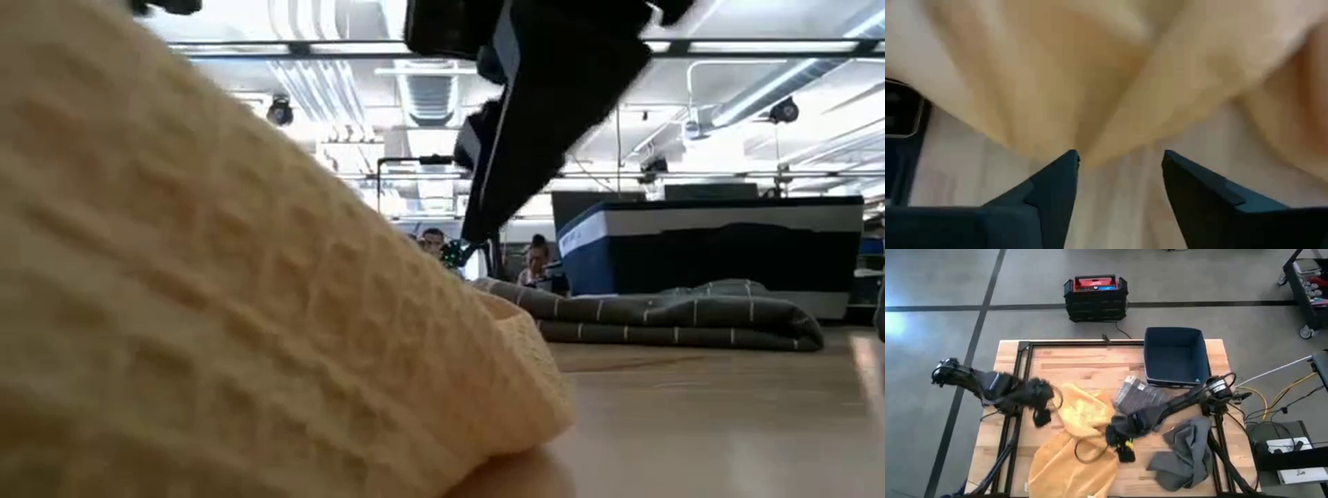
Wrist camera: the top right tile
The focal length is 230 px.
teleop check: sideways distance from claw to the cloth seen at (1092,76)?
Looks like 22 millimetres to the left.

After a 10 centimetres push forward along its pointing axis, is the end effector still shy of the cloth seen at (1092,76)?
nope

